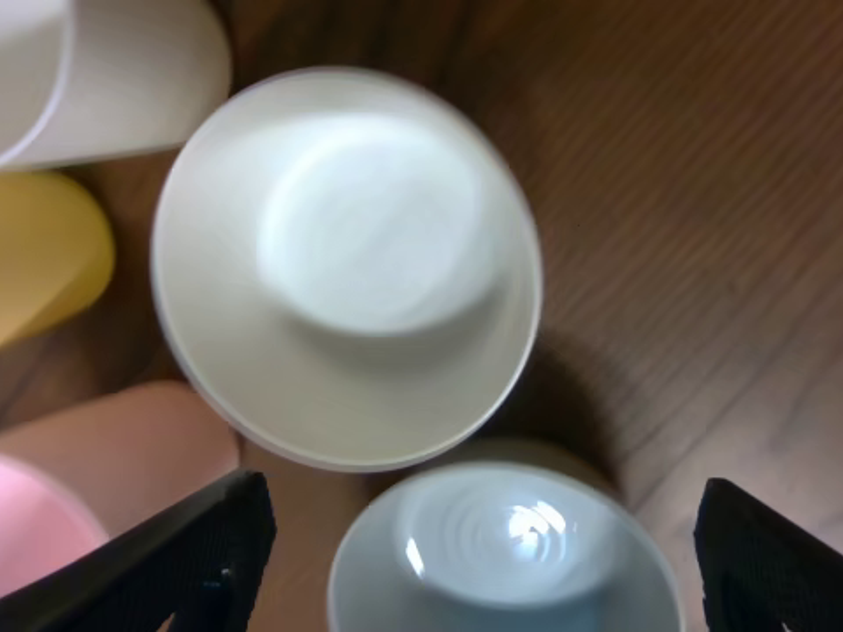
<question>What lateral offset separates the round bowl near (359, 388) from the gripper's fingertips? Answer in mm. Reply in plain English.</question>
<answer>The left/right gap between the gripper fingers and the round bowl near (359, 388) measures 46 millimeters left.</answer>
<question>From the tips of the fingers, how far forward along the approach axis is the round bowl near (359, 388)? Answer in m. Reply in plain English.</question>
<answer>The forward offset of the round bowl near (359, 388) from the gripper's fingertips along the gripper's pointing direction is 0.115 meters.</answer>
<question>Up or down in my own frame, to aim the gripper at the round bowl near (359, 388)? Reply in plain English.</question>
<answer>To aim directly at the round bowl near (359, 388), the end effector must shift, in its own frame, down.</answer>
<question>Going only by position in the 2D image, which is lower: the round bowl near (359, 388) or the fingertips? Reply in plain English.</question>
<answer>The fingertips are lower in the 2D image.</answer>
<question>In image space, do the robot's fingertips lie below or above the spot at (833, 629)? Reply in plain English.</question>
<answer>In the frame, the robot's fingertips are above the spot at (833, 629).</answer>
